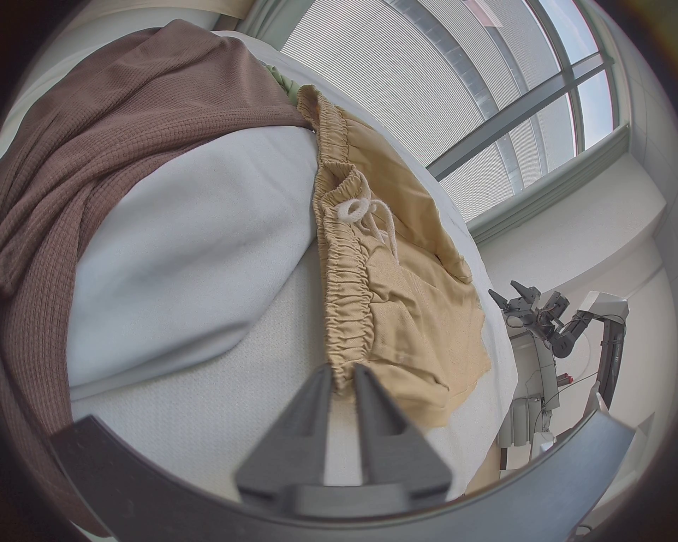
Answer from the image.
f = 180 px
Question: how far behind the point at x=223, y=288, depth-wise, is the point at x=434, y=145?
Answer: around 1050 millimetres

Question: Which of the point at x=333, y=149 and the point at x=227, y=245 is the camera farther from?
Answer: the point at x=333, y=149

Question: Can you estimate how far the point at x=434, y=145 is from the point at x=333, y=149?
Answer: around 1487 millimetres

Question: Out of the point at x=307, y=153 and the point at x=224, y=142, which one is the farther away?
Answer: the point at x=307, y=153

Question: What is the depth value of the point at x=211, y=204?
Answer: around 73 millimetres

